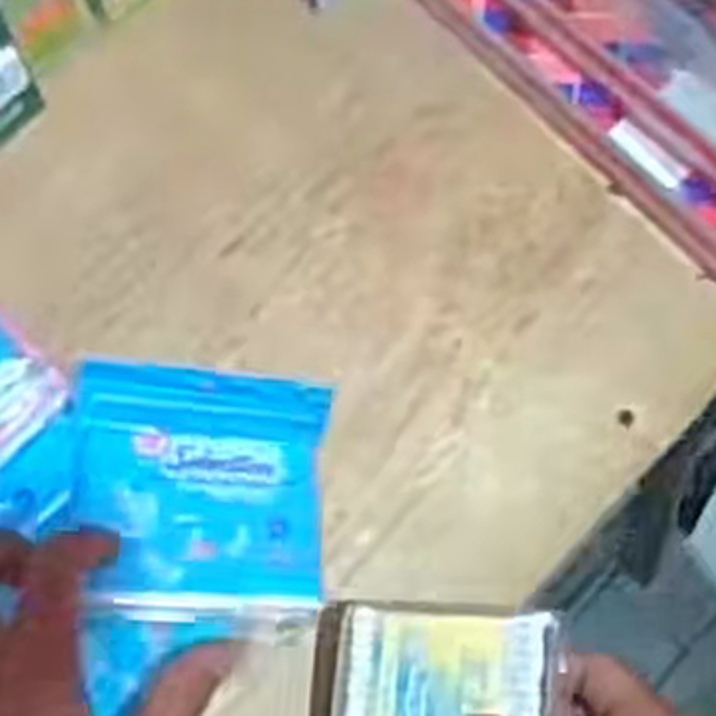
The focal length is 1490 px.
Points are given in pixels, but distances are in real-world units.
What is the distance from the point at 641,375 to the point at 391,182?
0.141 meters

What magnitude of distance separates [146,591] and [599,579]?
2.666 ft

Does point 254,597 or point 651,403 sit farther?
point 651,403

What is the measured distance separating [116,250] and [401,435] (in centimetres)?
15.0

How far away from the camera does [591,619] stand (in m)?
1.309

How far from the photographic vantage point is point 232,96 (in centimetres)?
68.3

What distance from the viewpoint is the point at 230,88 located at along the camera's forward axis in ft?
2.244

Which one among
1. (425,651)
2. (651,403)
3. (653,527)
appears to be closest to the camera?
(425,651)

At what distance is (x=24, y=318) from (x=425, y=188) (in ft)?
0.595

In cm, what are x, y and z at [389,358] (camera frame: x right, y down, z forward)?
(1.4, 0.0, 63.8)

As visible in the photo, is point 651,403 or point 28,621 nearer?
point 28,621

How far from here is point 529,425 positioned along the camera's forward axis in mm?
629

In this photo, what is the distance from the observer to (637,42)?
2.001 ft

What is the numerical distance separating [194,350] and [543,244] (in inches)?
6.27

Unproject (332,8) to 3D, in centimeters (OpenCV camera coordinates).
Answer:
(-1.2, -16.3, 69.2)

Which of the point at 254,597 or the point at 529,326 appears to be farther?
the point at 529,326

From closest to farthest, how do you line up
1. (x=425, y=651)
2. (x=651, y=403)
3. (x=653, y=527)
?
(x=425, y=651), (x=651, y=403), (x=653, y=527)

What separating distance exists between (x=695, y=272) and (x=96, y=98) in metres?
0.279

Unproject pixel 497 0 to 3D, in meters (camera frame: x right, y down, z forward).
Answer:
(0.063, -0.160, 0.659)

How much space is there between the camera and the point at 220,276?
656 millimetres

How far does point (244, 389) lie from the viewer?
23.65 inches

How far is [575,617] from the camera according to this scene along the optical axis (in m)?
1.302

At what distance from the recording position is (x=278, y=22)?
69.0 cm
